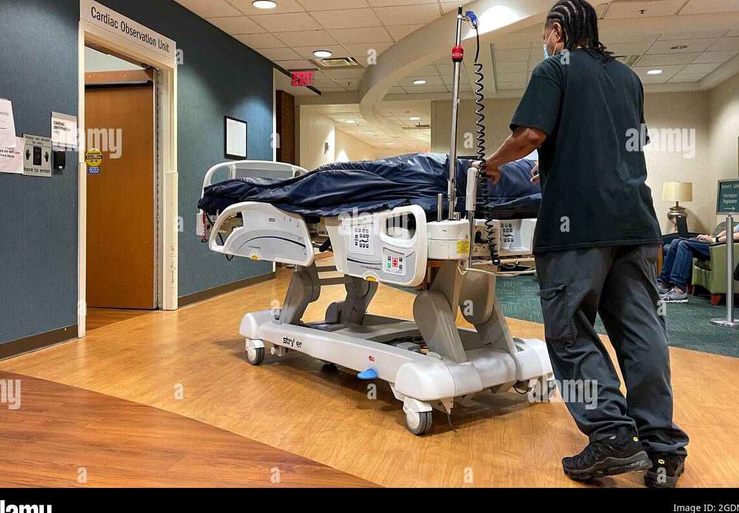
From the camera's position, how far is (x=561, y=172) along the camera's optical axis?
6.30 ft

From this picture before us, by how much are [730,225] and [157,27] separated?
4.98 metres

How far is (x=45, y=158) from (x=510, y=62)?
594 centimetres

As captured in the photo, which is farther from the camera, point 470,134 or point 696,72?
point 470,134

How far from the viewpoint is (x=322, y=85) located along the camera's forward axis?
9.72 m

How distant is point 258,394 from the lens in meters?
2.89

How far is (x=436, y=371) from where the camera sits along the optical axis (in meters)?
2.34

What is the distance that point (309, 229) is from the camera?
9.87ft

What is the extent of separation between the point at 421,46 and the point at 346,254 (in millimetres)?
4505

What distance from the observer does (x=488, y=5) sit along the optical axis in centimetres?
551

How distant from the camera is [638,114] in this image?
2.00m

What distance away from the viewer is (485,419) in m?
2.53

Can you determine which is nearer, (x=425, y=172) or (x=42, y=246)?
(x=425, y=172)

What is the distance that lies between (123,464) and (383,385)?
4.56ft

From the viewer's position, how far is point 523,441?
7.44 feet

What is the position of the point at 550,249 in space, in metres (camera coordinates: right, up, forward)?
(0.57, 0.02, 1.92)

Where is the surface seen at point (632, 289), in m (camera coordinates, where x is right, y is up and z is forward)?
(0.83, -0.11, 1.92)

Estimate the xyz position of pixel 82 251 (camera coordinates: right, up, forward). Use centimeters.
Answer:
(-201, 4, 431)

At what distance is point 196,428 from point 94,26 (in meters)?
3.35

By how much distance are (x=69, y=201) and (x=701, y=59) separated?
766cm
